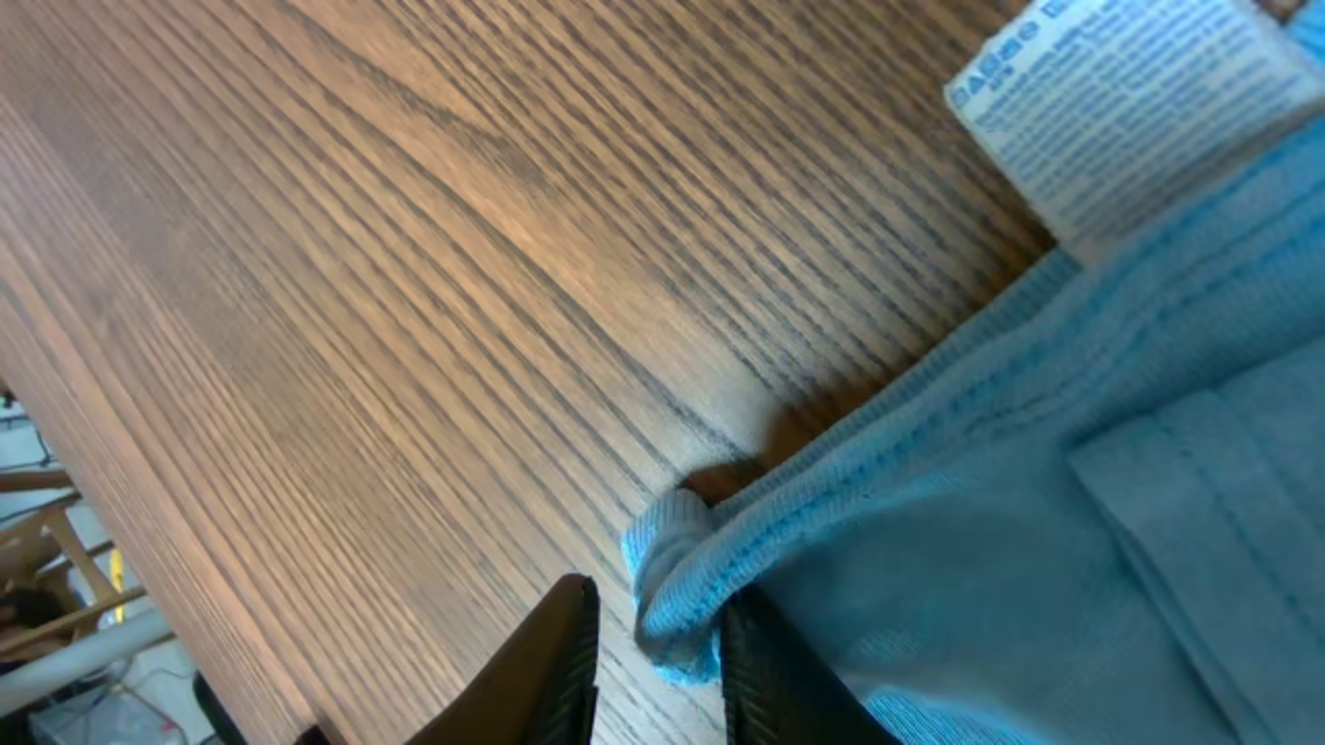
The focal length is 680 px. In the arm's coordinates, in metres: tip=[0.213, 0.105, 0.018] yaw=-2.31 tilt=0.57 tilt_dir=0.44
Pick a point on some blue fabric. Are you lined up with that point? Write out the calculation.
Blue fabric: at (1032, 547)
Spot straight below the gripper: (674, 596)
Offset right in the image: about 0.044 m
Offset up in the image: about 0.013 m
Image right, in the arm's axes = (cos(yaw), sin(yaw)) = (cos(-2.31), sin(-2.31)) = (-0.674, -0.739)
Image up, in the arm's axes = (-sin(yaw), cos(yaw)) = (0.739, -0.674)
Move = offset right * image right + offset up * image up = 0.044 * (-0.674, -0.739) + 0.013 * (0.739, -0.674) = (-0.020, -0.041) m
Target = tip + move = (0.213, 0.105) + (-0.020, -0.041) = (0.193, 0.064) m
Length of the move = sqrt((-0.020)^2 + (-0.041)^2) = 0.046 m
Lined up (within 0.02 m)? 0.046 >= 0.02, so no
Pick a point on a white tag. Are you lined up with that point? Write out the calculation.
White tag: at (1121, 96)
Spot straight below the gripper: (674, 596)
Offset right in the image: about 0.046 m
Offset up in the image: about 0.069 m
Image right, in the arm's axes = (cos(yaw), sin(yaw)) = (cos(-2.31), sin(-2.31)) = (-0.674, -0.739)
Image up, in the arm's axes = (-sin(yaw), cos(yaw)) = (0.739, -0.674)
Move = offset right * image right + offset up * image up = 0.046 * (-0.674, -0.739) + 0.069 * (0.739, -0.674) = (0.020, -0.081) m
Target = tip + move = (0.213, 0.105) + (0.020, -0.081) = (0.233, 0.024) m
Length of the move = sqrt(0.020^2 + (-0.081)^2) = 0.083 m
Lined up (within 0.02 m)? 0.083 >= 0.02, so no
